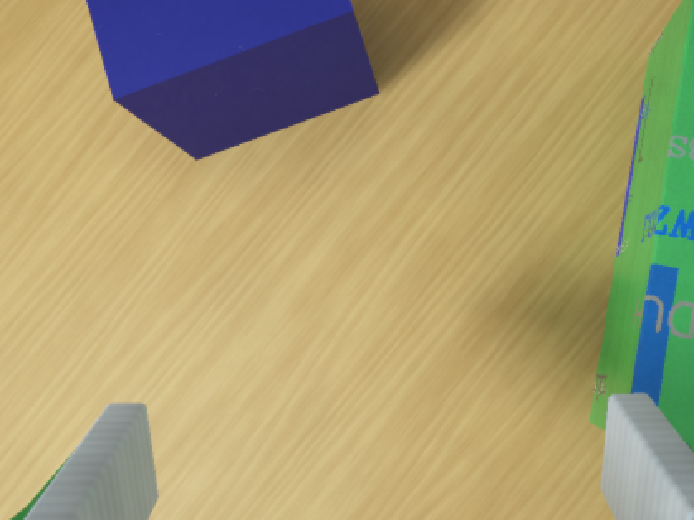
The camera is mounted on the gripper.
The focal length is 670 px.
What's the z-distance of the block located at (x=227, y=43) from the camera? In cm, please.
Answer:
20.3 cm.
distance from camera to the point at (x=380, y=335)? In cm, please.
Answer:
25.0 cm.
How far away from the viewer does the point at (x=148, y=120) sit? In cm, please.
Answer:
22.5 cm.
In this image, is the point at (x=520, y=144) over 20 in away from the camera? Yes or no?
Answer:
No.
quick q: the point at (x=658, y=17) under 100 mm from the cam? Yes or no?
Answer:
No.
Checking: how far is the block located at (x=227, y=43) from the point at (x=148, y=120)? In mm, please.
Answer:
42 mm.
